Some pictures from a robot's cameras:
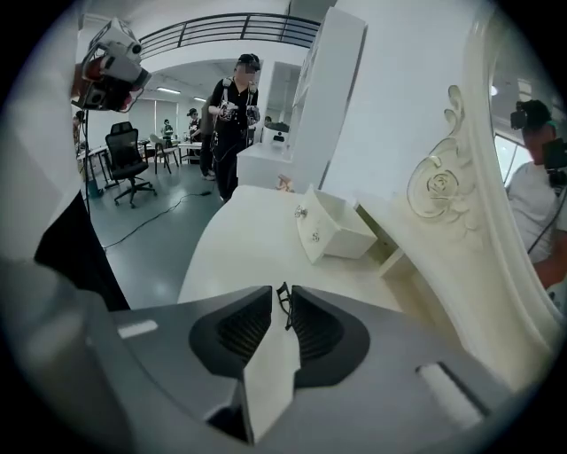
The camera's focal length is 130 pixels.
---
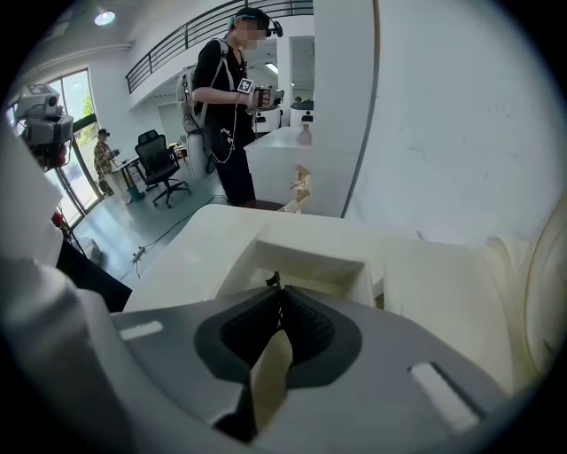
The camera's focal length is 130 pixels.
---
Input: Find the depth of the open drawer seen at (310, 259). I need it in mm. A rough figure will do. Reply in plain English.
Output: The camera is 118 mm from the open drawer seen at (310, 259).
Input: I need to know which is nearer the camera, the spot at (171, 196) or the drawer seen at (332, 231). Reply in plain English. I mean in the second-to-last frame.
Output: The drawer seen at (332, 231) is nearer the lens.
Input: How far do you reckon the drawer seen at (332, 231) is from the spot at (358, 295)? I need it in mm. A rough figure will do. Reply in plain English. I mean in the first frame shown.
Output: roughly 117 mm
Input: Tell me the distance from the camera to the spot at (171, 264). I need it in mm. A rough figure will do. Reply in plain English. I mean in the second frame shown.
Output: I'd say 186 mm.
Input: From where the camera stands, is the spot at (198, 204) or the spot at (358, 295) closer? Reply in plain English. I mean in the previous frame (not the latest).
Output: It's the spot at (358, 295).
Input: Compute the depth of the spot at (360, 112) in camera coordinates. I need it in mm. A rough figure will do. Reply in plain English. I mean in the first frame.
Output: Looks like 535 mm.
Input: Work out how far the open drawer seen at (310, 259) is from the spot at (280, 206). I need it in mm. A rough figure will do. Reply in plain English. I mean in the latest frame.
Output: Around 806 mm, point to point.
